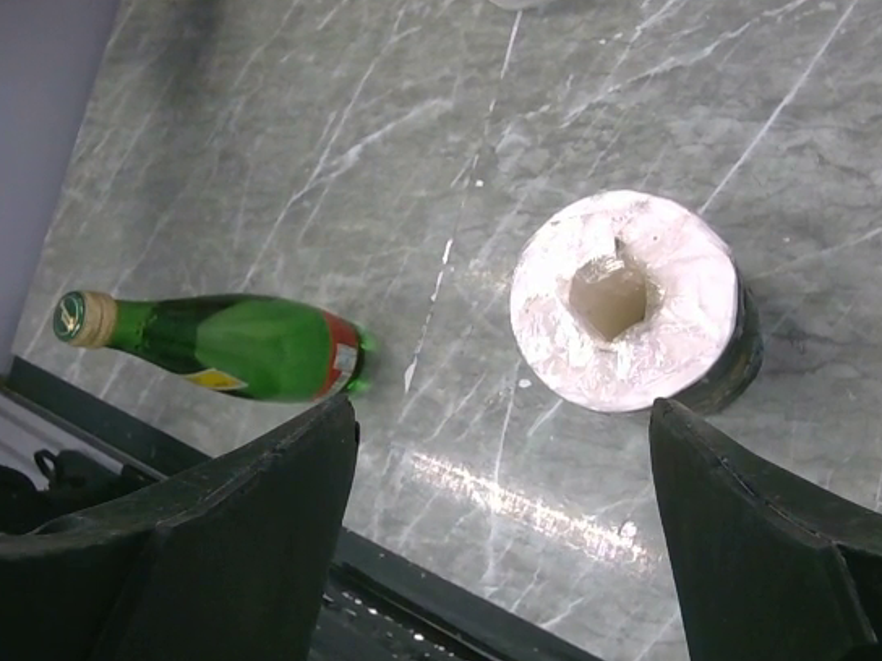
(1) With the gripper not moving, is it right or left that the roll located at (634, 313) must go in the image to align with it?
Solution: Left.
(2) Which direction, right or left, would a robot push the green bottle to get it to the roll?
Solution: Right.
